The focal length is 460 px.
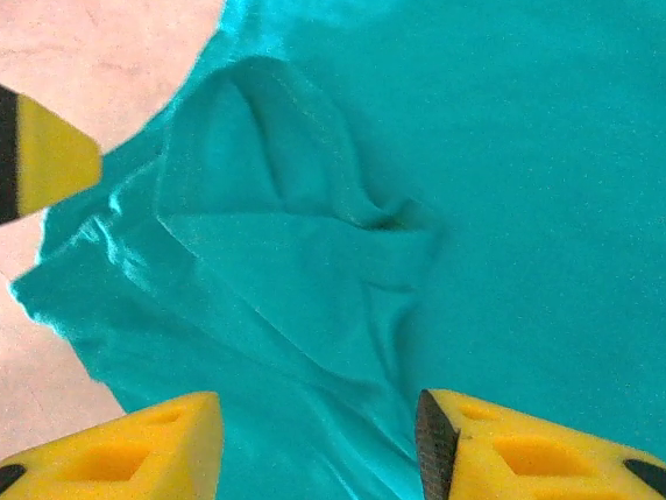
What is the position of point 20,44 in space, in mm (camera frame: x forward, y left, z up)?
(286, 205, 134)

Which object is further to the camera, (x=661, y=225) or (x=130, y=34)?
(x=130, y=34)

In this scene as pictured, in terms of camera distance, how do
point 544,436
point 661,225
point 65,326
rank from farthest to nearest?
point 65,326
point 661,225
point 544,436

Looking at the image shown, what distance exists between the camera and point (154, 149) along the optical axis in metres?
0.23

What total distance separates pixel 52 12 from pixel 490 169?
0.29 meters

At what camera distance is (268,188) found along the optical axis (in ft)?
0.66

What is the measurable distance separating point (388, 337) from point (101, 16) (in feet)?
0.83

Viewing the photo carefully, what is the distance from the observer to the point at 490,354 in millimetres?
172

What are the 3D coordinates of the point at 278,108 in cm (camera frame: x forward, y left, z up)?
(20.7, 2.5, 6.4)

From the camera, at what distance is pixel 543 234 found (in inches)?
6.82

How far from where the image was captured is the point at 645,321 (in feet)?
0.52

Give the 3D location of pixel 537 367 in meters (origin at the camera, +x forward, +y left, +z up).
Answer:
(0.167, -0.073, -0.042)

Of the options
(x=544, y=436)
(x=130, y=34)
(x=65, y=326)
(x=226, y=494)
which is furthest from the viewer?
(x=130, y=34)

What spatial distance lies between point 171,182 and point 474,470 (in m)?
0.16

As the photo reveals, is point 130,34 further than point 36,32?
No

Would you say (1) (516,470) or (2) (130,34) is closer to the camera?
(1) (516,470)

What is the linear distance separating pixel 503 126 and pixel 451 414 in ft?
0.46

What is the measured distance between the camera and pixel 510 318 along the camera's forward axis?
0.17 metres

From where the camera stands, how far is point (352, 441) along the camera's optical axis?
170 mm

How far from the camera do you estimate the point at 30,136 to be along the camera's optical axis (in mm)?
125

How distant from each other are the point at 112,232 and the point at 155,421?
6.22 inches

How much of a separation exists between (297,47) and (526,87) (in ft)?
0.35

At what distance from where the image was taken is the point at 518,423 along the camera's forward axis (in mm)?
75
